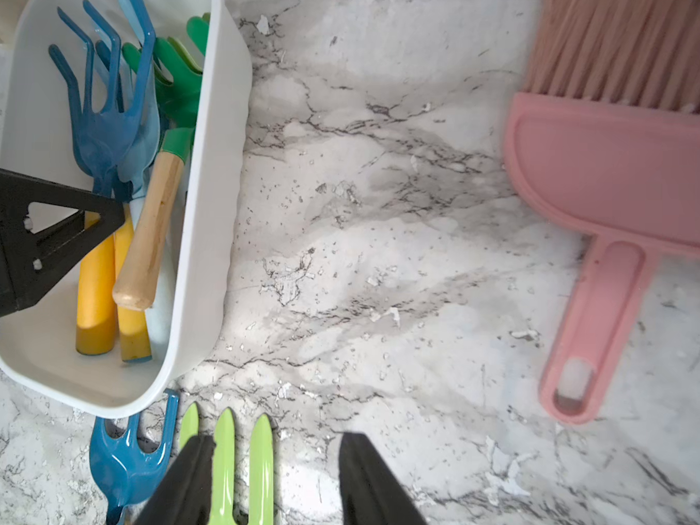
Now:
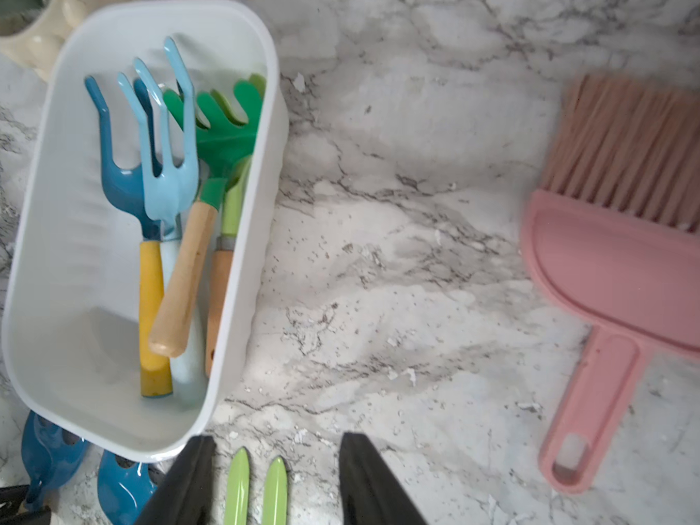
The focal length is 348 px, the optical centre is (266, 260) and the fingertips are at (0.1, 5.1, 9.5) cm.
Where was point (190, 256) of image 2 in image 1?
[154, 205]
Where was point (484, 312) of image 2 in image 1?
[468, 238]
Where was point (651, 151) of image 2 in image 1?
[643, 29]
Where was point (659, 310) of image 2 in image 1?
[665, 208]
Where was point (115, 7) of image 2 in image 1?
out of view
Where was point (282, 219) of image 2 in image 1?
[254, 168]
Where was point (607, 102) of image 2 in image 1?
out of view
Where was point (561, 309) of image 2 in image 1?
[553, 222]
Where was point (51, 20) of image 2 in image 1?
out of view
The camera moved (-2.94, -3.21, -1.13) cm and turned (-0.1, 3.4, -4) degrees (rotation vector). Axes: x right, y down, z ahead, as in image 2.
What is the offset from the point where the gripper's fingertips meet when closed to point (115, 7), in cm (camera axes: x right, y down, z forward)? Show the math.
Same point in image 1: out of view, so can't triangulate
Depth ≈ 21.7 cm
Right of the camera ≈ -9.5 cm
Down from the camera ≈ -14.8 cm
From the fingertips = (right, down, depth) - fingertips = (-9.5, -14.8, 21.7) - (0.1, 5.1, 9.5) = (-9.6, -19.9, 12.2) cm
If I closed now, would that point be between the fingertips? no
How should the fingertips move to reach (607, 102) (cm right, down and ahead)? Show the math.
Same point in image 1: out of view, so can't triangulate
Depth ≈ 17.9 cm
Right of the camera ≈ 17.6 cm
Down from the camera ≈ -7.6 cm
From the fingertips = (right, down, depth) - fingertips = (17.6, -7.6, 17.9) - (0.1, 5.1, 9.5) = (17.5, -12.7, 8.4) cm
If I closed now, would that point be between the fingertips? no
